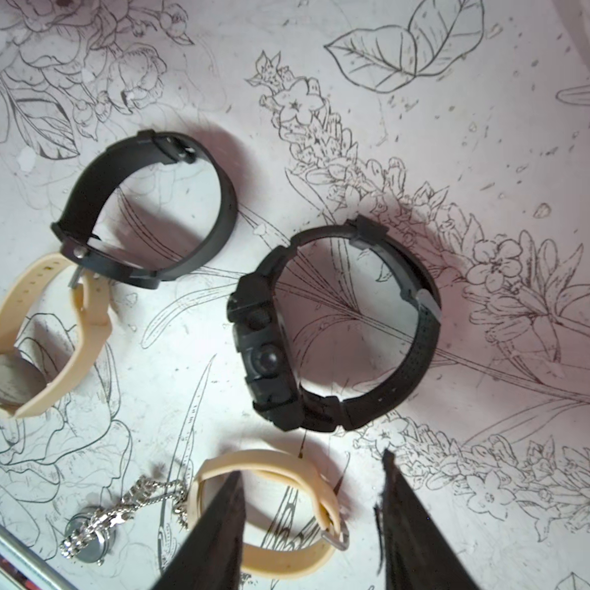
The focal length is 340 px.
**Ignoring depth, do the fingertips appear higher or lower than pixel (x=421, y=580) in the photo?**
higher

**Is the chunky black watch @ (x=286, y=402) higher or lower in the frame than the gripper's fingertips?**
higher

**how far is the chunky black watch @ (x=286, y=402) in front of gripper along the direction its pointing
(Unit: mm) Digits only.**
27

